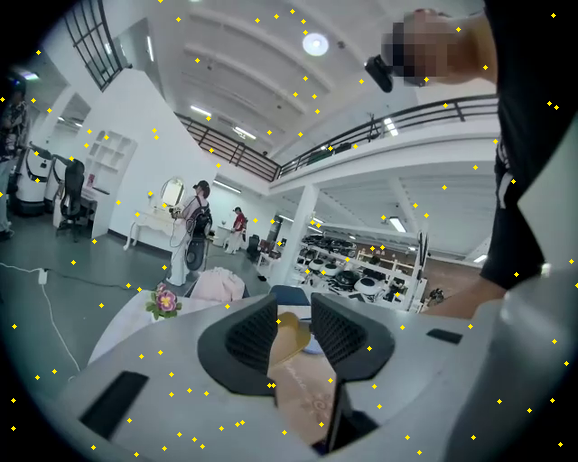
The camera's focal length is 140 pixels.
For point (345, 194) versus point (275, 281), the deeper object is point (345, 194).
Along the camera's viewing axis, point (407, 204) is 2.26 meters out.
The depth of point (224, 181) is 4.69 meters.
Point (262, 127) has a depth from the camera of 6.08 meters.
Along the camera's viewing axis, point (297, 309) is 0.83 meters out.
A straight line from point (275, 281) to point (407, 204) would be 3.15 meters long.
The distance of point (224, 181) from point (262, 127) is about 3.93 meters.
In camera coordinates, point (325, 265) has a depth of 1.98 meters.
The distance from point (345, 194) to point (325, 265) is 2.09 meters.
